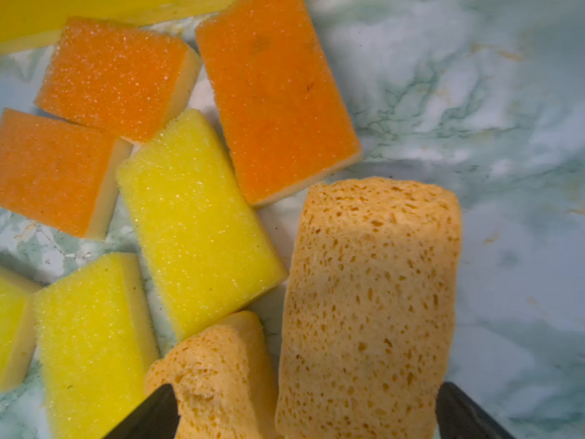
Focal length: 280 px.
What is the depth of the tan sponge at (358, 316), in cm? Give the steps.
Physical size ≈ 6.8 cm
Edges: (285, 304), (452, 333)
Size in the image = √((452 − 285)² + (333 − 304)²) = 169 px
Distance from the camera = focal length × physical size ÷ size in the image = 280 × 6.8 ÷ 169 = 11.3 cm
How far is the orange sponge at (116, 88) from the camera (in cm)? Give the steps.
Physical size ≈ 7.0 cm
Edges: (103, 129), (136, 29)
Size in the image = √((136 − 103)² + (129 − 29)²) = 105 px
Distance from the camera = focal length × physical size ÷ size in the image = 280 × 7.0 ÷ 105 = 18.7 cm
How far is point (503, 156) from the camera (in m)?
0.142
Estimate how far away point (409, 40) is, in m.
0.160
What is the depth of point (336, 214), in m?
0.125
